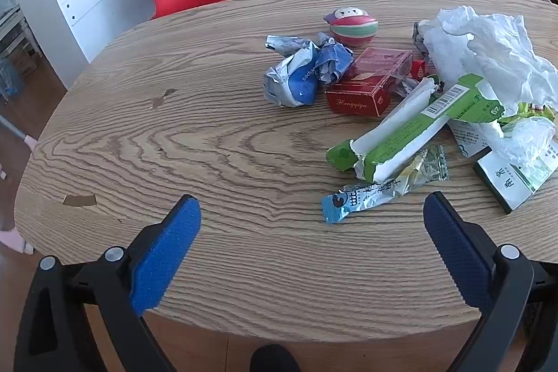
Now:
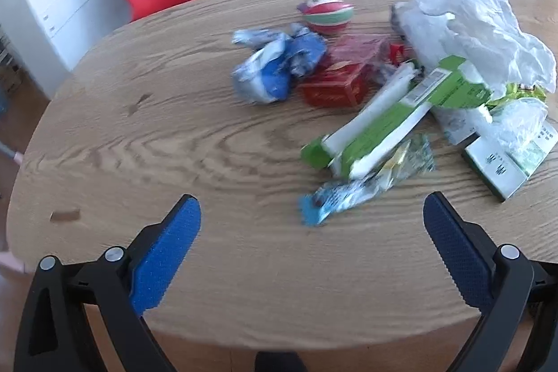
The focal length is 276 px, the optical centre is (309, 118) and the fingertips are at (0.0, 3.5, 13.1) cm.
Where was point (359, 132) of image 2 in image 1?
[382, 139]
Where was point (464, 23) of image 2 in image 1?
[483, 44]
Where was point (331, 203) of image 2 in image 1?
[350, 204]
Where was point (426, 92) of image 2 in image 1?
[445, 106]
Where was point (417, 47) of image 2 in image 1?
[439, 64]
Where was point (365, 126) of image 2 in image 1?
[388, 134]
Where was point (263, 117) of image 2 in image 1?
[289, 119]
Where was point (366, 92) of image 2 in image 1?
[388, 104]
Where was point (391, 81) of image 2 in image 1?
[413, 94]
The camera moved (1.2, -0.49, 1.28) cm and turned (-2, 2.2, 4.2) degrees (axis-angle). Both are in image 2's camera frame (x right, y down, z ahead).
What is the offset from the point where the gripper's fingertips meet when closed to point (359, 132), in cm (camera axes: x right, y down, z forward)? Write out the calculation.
Match in image 1: (382, 139)
Lens distortion: too large to triangulate
Depth by eye ≈ 17.3 cm
Right of the camera = (x − centre x) × depth ÷ focal length = (359 − 309) × 17.3 ÷ 276 = 3.1 cm
Down from the camera = (y − centre y) × depth ÷ focal length = (132 − 118) × 17.3 ÷ 276 = 0.9 cm
Offset = (right, down, depth) − fingertips = (3.1, 0.9, 17.3) − (0.0, 3.5, 13.1) = (3.1, -2.6, 4.2) cm
Would the fingertips close on that exact spot? no
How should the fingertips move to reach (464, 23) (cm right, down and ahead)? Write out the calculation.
Match in image 1: (483, 44)
Lens distortion: too large to triangulate
Depth by eye ≈ 17.9 cm
Right of the camera ≈ 12.0 cm
Down from the camera ≈ -7.3 cm
Offset = (right, down, depth) − fingertips = (12.0, -7.3, 17.9) − (0.0, 3.5, 13.1) = (12.0, -10.8, 4.8) cm
Would the fingertips close on that exact spot? no
